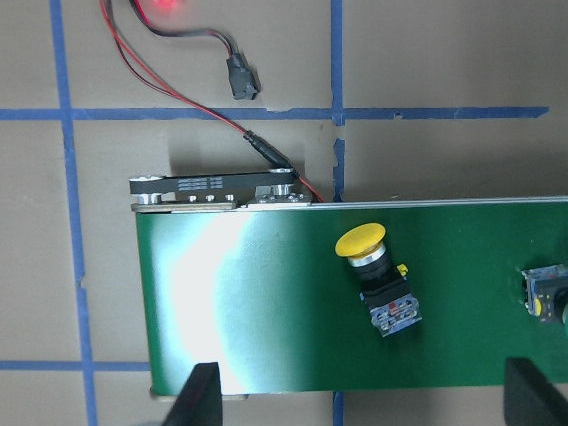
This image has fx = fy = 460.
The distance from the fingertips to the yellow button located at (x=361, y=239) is 192 millimetres.
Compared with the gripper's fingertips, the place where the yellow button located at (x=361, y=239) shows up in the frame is higher.
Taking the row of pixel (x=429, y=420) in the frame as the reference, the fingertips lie above it.
